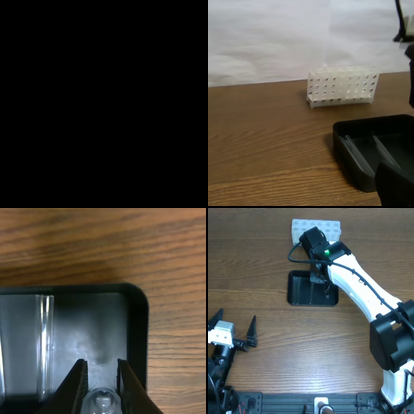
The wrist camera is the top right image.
claw tip to the black tray at (355, 166) distance:
0.22 m
